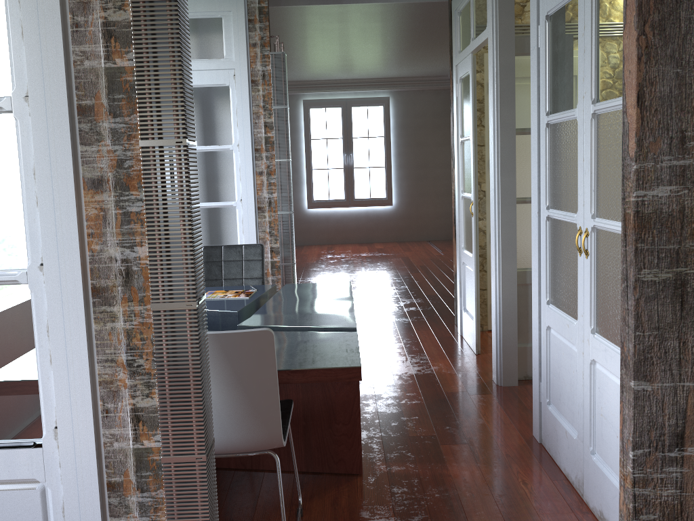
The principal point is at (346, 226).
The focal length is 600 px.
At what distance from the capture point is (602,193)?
2.23 meters

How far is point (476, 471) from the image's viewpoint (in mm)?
2757

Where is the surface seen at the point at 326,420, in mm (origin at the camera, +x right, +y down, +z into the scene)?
(-95, 889, 2761)

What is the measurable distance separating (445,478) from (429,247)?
25.4 feet

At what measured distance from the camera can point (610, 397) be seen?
87.7 inches

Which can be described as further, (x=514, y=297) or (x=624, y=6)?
(x=514, y=297)

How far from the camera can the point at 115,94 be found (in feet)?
4.76

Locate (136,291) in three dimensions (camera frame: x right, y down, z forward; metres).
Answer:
(-0.53, 0.16, 1.50)

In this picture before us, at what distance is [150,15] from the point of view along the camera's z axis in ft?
4.67

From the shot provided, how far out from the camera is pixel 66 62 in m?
1.47

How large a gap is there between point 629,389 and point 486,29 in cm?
285

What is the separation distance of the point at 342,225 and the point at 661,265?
32.3 feet

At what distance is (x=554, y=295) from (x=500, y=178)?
1078 millimetres

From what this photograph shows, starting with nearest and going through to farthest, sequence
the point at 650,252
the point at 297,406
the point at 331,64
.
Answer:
the point at 650,252 → the point at 297,406 → the point at 331,64

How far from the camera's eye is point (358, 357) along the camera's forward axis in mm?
2380

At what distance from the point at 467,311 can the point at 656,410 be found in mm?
3314

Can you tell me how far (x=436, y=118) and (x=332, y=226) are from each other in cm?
277

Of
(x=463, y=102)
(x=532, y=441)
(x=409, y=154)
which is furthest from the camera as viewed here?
(x=409, y=154)

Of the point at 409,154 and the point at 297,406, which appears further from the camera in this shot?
the point at 409,154

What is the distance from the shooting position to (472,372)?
4066 millimetres

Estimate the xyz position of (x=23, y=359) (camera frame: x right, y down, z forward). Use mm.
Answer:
(-836, 342, 1551)

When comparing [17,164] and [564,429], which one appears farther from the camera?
[564,429]

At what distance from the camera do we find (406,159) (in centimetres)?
1113
